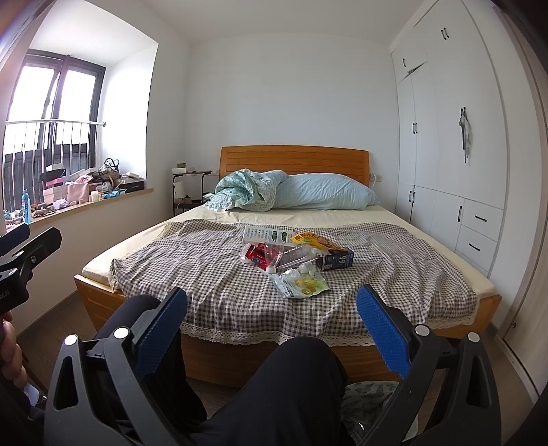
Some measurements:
Input: Is the dark carton near (337,260) nearer to the camera than the spot at (266,64), or the other way round? Answer in JSON.
Output: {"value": "dark carton near (337,260)"}
Input: Depth check: is the yellow snack bag near (315,240) in front of the pillow near (322,195) from the camera's point of view? Answer in JSON.
Output: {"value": true}
Input: Check whether the distance from the camera to the yellow-green packet near (304,282) exceeds 30 cm. Answer in JSON.
Output: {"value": true}
Input: What's the straight distance from the dark carton near (337,260) over to the yellow snack bag near (315,240), in centimetres? Answer in JSON.
Output: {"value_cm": 13}
Input: how far apart the patterned bag near (370,394) and the red wrapper near (255,256)
I need it in centimetres. Answer in JSON.
Output: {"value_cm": 61}
